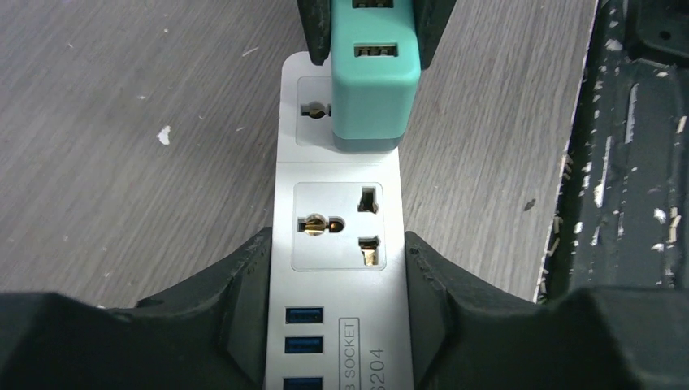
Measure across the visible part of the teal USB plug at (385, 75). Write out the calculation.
Real size ≈ 2.4 cm
Endpoints: (332, 75), (419, 75)
Size in pixels = 419 − 332 = 87 px
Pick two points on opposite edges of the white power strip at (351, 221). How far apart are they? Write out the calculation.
Real size ≈ 4.7 cm
Endpoints: (274, 221), (402, 221)
Size in pixels = 402 − 274 = 128 px
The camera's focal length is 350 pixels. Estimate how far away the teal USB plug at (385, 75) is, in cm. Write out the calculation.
Depth = focal length × real size / size in pixels = 350 × 2.4 / 87 = 9.7 cm
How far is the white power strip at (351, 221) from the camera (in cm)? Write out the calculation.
Depth = focal length × real size / size in pixels = 350 × 4.7 / 128 = 12.9 cm
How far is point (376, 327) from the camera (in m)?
0.117
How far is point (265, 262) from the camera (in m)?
0.123
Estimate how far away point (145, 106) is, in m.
0.179
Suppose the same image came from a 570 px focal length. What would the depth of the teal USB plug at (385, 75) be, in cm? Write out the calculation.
Depth = focal length × real size / size in pixels = 570 × 2.4 / 87 = 15.7 cm
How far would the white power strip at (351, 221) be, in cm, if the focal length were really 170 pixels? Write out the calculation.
Depth = focal length × real size / size in pixels = 170 × 4.7 / 128 = 6.2 cm
